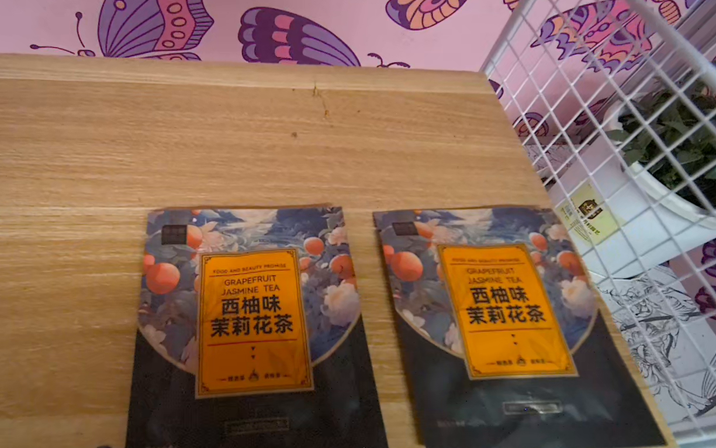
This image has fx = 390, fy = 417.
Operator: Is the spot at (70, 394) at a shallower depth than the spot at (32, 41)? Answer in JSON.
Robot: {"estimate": true}
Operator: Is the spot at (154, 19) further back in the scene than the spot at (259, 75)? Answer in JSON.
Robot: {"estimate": true}
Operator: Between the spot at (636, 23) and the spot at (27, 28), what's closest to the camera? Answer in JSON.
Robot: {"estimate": "spot at (27, 28)"}
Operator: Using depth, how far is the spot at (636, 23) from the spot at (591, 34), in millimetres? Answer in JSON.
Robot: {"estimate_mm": 53}
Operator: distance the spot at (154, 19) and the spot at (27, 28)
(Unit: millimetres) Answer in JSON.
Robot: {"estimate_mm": 120}
